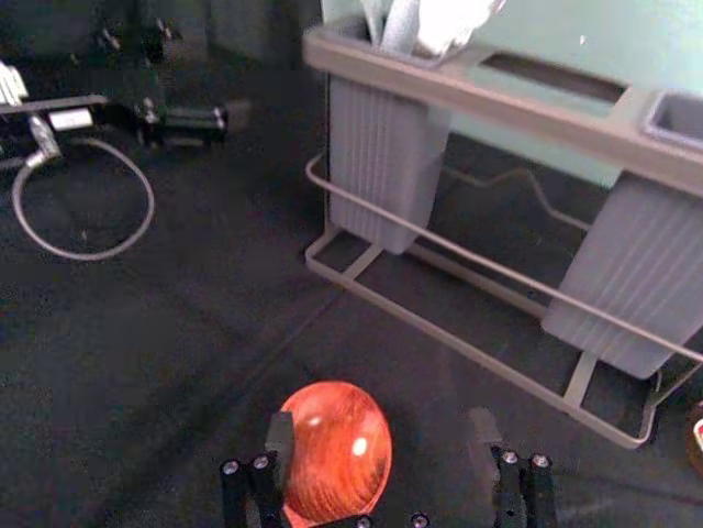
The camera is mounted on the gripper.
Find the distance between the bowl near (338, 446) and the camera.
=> 21.5 cm
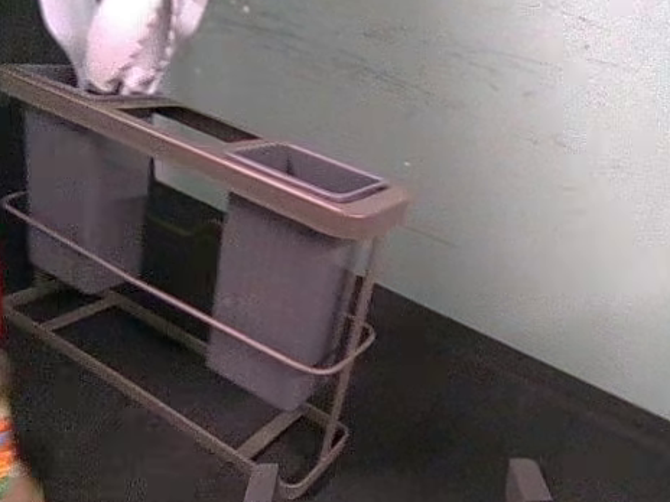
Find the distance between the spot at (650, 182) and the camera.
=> 67.5 cm
